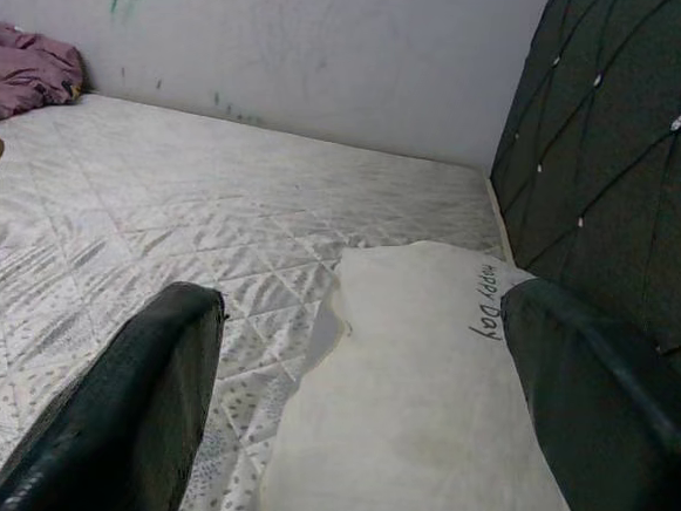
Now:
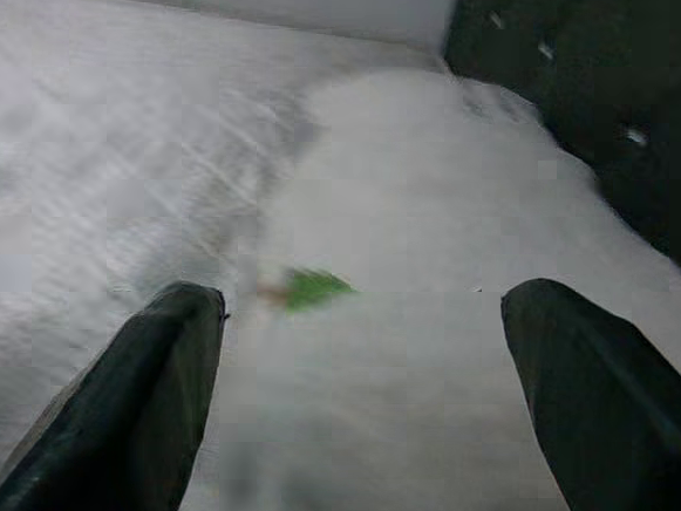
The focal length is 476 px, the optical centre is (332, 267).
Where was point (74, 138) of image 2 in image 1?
[134, 279]
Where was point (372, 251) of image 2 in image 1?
out of view
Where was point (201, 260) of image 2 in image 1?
[226, 433]
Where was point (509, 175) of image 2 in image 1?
[509, 431]
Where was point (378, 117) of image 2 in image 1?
[397, 328]
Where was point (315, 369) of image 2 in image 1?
out of view
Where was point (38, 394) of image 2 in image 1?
out of view
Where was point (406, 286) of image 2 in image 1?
out of view
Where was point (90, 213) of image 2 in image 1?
hidden
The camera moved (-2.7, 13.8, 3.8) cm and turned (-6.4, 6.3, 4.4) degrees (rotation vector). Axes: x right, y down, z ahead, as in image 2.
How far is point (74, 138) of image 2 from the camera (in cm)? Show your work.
Match in image 1: (134, 279)
Lens distortion: small
With the camera's turn undone = (134, 279) rotated by (6.4, -6.3, -4.4) degrees = (69, 243)
Parallax in y = 243 − 138 = 105 px
Pixels from centre = 243 − 267 = -24 px
Depth = (focal length × move down − pixels from centre × move ahead) / parallax = (476 × 13.8 − (-24) × 3.8) / 105 = (6568.8 − (-91.2)) / 105 = 6660 / 105 = 63.4 cm
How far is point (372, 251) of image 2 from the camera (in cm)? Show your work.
Match in image 1: out of view, so can't triangulate
Depth by eye ≈ 28.2 cm
